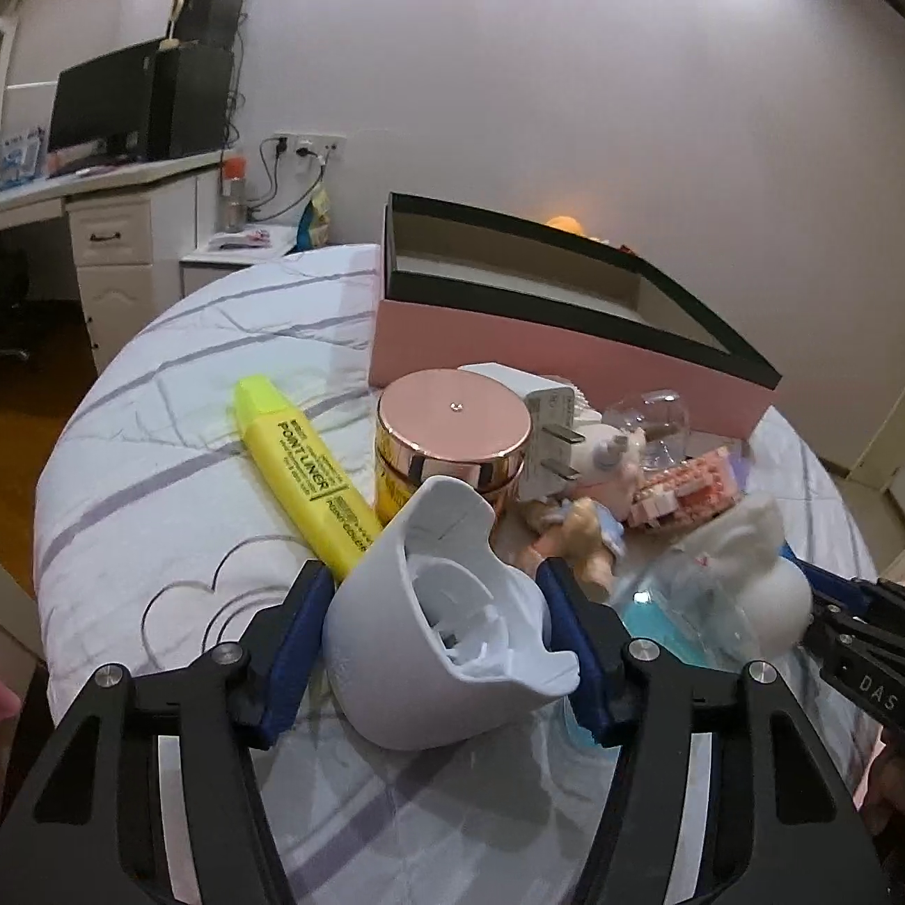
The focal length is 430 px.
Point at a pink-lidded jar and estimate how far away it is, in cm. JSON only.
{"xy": [450, 422], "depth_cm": 11.7}
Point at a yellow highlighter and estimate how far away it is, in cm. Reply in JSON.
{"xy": [310, 485], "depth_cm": 13.5}
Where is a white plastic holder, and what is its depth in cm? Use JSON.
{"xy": [454, 683], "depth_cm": 7.0}
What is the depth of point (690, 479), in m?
0.142
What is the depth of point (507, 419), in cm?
12.1
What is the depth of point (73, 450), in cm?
13.4
